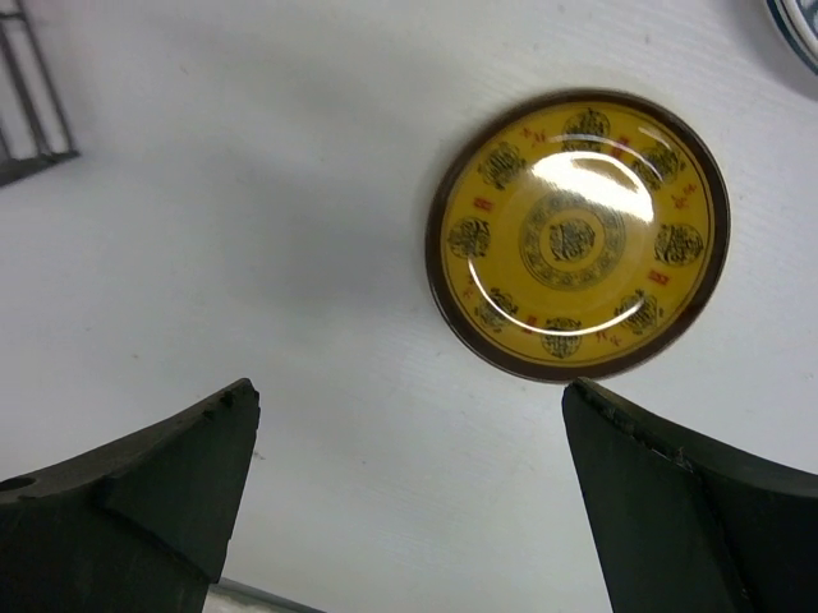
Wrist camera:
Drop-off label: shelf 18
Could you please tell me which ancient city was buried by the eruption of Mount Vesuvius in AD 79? Pompeii was buried by that eruption, along with nearby towns such as Herculaneum.
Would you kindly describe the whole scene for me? A yellow plate with a dark brown rim and ornate dark and red motifs rests on a whitish surface, with bright light reflecting off its glaze. Two dark gripper fingers reach in from the bottom corners. Part of a dark barred object shows at the top left, and a curved white edge with a blue-green rim shows at the top right.
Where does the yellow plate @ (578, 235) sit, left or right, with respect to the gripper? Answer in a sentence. To center on the yellow plate @ (578, 235), the arm must translate right.
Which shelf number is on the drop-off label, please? The drop-off label says shelf 18.
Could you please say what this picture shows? It shows a decorated yellow plate with a brown rim on a pale surface, seen from above between two dark gripper fingers.
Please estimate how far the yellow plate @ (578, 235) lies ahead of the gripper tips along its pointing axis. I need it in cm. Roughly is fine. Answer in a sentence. Along where the gripper points, the separation between its tips and the yellow plate @ (578, 235) is 12 centimeters.
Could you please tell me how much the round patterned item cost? Sorry, the photo can't show that.
